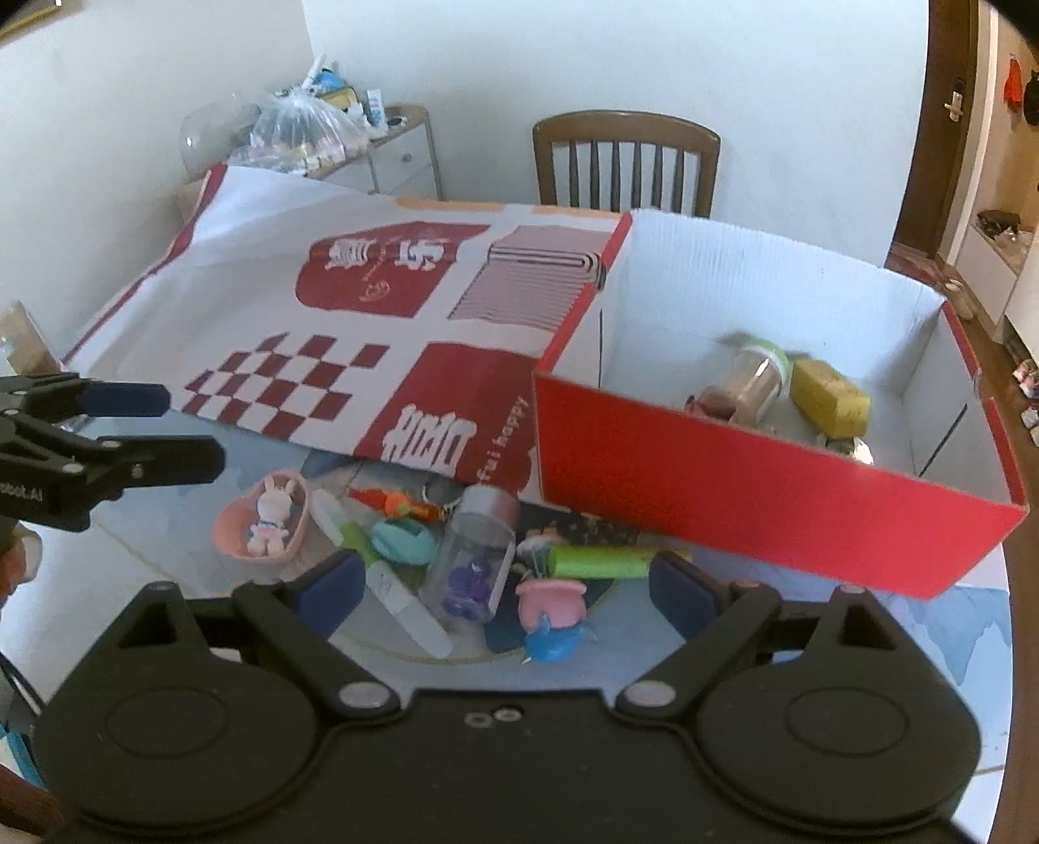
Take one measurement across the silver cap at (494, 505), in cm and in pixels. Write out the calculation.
True size ≈ 3.3 cm
Edge pixels: (461, 496), (519, 513)
Apparent size = √((519 − 461)² + (513 − 496)²) = 60 px
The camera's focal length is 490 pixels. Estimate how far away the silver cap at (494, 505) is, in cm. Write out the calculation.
Depth = focal length × true size / apparent size = 490 × 3.3 / 60 = 26.9 cm
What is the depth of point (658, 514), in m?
0.265
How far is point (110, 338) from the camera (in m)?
0.551
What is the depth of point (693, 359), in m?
0.377
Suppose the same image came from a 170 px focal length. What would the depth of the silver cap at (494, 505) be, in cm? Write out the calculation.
Depth = focal length × true size / apparent size = 170 × 3.3 / 60 = 9.3 cm
